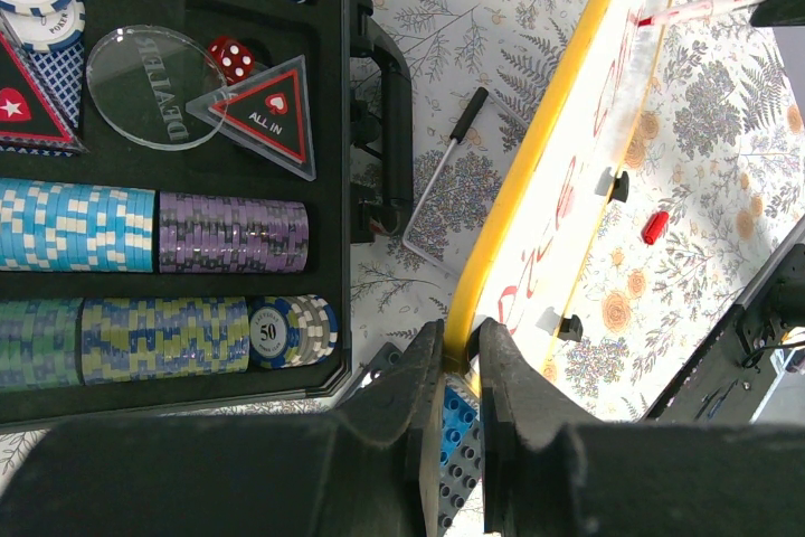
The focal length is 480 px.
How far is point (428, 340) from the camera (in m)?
0.119
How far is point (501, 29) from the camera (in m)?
0.415
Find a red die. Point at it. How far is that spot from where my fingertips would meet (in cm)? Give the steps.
Where the fingertips would meet: at (467, 334), depth ≈ 14.9 cm
Red die: at (229, 53), depth ≈ 24.9 cm
Ahead = object depth - fingertip depth = 24.9 - 14.9 = 10.0 cm
Right of the fingertips ≈ -12.6 cm
Down from the fingertips ≈ -13.4 cm
Total distance = √(ahead² + right² + down²) = √(10.0² + (-12.6)² + (-13.4)²) = 20.9 cm
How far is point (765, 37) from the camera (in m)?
0.655
